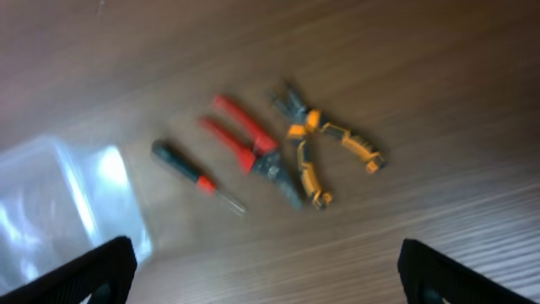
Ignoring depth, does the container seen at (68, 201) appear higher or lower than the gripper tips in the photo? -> The container seen at (68, 201) is higher in the photo.
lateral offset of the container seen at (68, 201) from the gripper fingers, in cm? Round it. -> I'd say 29 cm left.
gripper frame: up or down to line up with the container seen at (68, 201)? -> For pointing at the container seen at (68, 201), the required vertical shift in the tool frame is down.
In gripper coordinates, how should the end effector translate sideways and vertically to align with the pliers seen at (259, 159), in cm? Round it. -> Aligning the claw with the pliers seen at (259, 159) in the end effector's frame takes 1 cm left and 8 cm down.
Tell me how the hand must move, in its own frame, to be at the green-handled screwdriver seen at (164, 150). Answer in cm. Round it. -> Shift 13 cm left, 7 cm down and 24 cm forward.
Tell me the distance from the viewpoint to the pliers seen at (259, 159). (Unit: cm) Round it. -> Roughly 33 cm.
